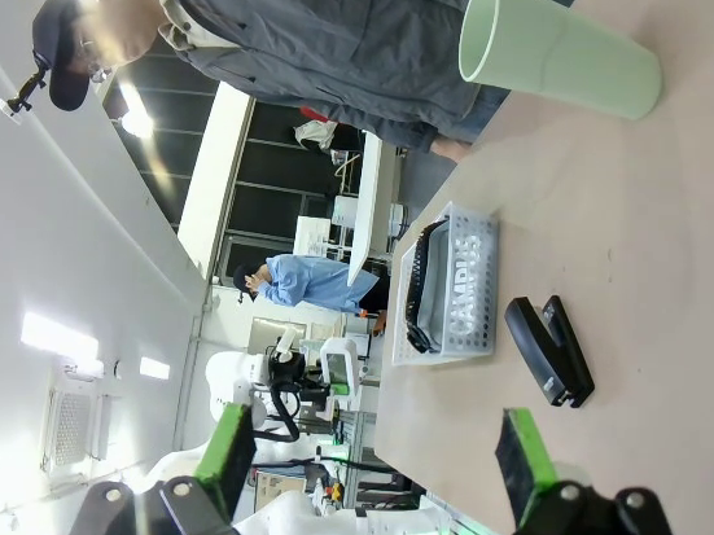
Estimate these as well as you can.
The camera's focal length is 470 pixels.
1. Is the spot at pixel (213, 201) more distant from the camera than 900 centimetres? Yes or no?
no
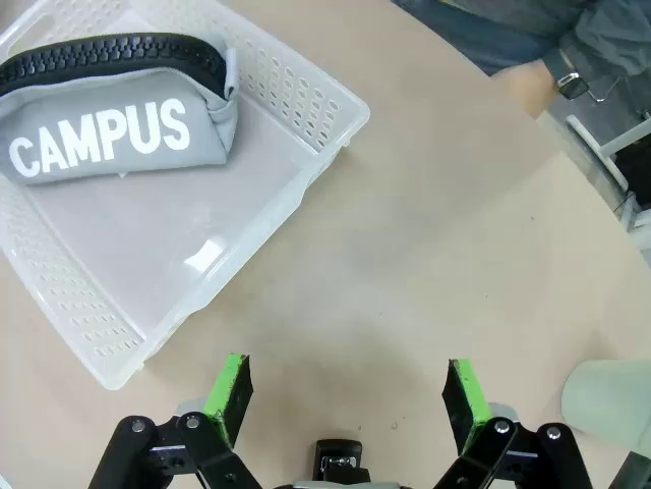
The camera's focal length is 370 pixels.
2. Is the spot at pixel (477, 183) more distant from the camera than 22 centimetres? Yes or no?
yes
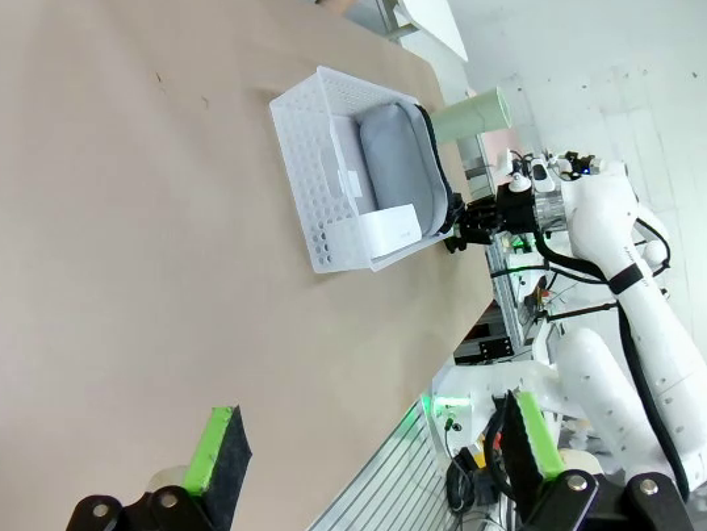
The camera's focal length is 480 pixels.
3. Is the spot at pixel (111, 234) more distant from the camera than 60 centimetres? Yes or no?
no
